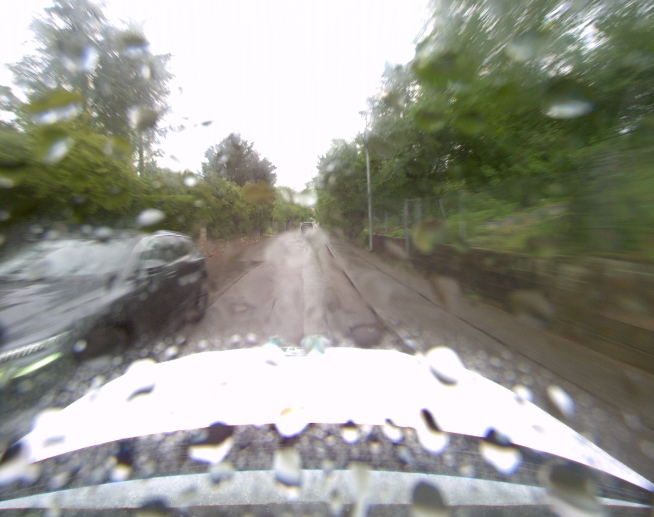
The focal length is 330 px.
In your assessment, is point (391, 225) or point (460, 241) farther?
point (391, 225)

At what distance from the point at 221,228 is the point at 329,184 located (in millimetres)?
7246

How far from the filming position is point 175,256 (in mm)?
4579

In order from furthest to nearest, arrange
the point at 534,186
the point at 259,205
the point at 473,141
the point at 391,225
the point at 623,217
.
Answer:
the point at 259,205
the point at 473,141
the point at 391,225
the point at 534,186
the point at 623,217

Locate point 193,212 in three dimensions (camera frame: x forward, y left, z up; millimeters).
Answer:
(11728, 5006, 1676)

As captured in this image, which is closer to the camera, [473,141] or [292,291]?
[292,291]

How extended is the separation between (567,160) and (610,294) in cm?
1289

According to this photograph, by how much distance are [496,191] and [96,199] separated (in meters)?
14.9

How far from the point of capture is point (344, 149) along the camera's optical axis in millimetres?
18072

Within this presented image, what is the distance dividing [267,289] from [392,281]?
2905 mm

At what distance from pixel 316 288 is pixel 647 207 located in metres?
5.53

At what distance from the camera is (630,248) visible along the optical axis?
347cm

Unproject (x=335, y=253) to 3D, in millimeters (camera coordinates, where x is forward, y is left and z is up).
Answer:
(15307, -293, 285)

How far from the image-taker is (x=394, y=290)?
6.89 m

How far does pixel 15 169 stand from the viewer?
7870 millimetres

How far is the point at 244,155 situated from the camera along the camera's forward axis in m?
22.5

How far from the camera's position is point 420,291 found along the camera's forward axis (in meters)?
6.65

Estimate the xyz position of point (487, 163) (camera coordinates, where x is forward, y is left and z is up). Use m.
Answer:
(16.38, -7.52, 4.54)

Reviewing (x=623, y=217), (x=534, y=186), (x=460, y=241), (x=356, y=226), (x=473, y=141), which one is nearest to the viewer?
(x=623, y=217)

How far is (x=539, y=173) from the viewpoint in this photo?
1414cm

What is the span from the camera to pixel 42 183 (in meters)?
8.03

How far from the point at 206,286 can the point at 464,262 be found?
185 inches

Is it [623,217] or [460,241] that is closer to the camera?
[623,217]
